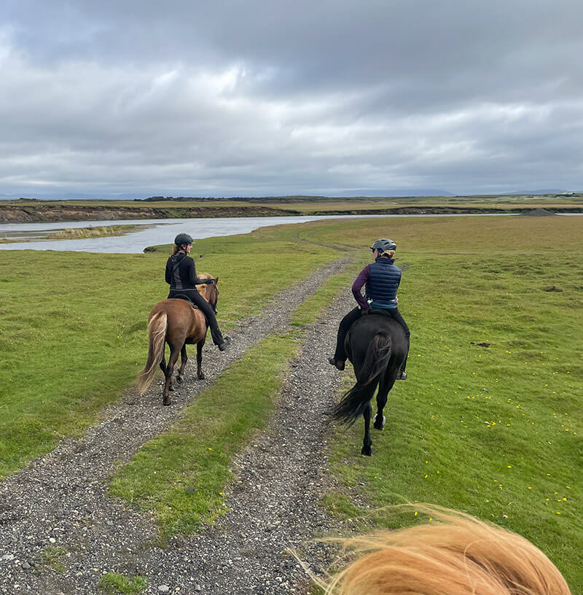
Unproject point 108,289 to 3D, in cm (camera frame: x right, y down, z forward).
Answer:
(-1277, -53, 2703)

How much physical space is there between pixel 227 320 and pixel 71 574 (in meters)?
14.5

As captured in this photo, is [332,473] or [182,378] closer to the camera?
[332,473]

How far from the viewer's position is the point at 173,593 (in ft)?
15.8

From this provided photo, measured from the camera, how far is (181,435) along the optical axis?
27.5 ft

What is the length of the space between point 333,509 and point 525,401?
26.5ft

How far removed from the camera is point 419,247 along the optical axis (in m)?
58.1

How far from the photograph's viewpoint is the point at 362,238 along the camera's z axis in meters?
69.4

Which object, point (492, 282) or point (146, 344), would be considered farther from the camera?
point (492, 282)

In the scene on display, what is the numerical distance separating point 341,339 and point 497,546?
7.76 metres

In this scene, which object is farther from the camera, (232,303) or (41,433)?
(232,303)

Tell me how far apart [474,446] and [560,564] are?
133 inches

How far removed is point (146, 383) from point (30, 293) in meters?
20.5

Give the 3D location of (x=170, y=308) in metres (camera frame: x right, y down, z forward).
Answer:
(-3.14, 0.29, 10.12)

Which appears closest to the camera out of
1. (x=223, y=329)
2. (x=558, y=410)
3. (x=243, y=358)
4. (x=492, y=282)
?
(x=558, y=410)

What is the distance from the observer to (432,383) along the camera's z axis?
494 inches

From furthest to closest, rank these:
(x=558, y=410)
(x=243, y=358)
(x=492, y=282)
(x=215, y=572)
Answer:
(x=492, y=282)
(x=243, y=358)
(x=558, y=410)
(x=215, y=572)

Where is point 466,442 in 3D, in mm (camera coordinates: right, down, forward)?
(4058, 3380, 9023)

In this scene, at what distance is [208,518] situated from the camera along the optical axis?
6078 mm

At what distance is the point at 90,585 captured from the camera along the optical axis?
4.87 m

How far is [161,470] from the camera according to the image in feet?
23.7

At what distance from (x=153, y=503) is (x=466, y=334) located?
16156 mm

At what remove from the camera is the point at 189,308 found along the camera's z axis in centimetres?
1065
